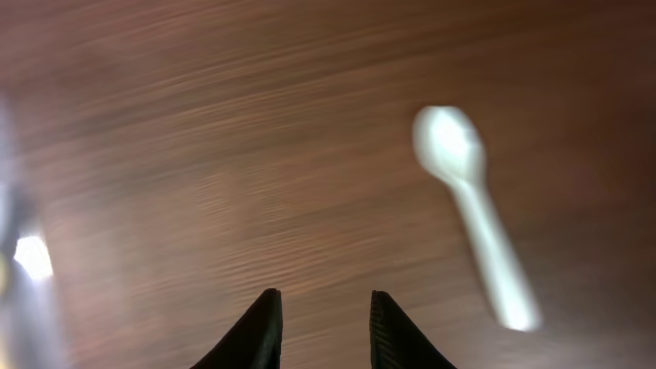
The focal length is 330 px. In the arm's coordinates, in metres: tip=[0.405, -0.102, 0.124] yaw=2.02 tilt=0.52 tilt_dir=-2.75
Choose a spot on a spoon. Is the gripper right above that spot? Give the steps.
Spoon: at (447, 142)
Going straight down, the gripper lands at: (319, 251)
Gap right in the picture: about 0.087 m
Gap up in the picture: about 0.074 m
Picture right, in the arm's axes = (cos(yaw), sin(yaw)) = (cos(2.02), sin(2.02)) = (-0.434, 0.901)
Picture up, in the arm's axes = (-sin(yaw), cos(yaw)) = (-0.901, -0.434)
Move = gap right * picture right + gap up * picture up = 0.087 * (-0.434, 0.901) + 0.074 * (-0.901, -0.434) = (-0.104, 0.046) m
Goal = tip + move = (0.405, -0.102) + (-0.104, 0.046) = (0.301, -0.056) m
Distance to move = sqrt((-0.104)^2 + 0.046^2) = 0.114 m
Lined up (within 0.02 m)? 0.114 >= 0.02, so no
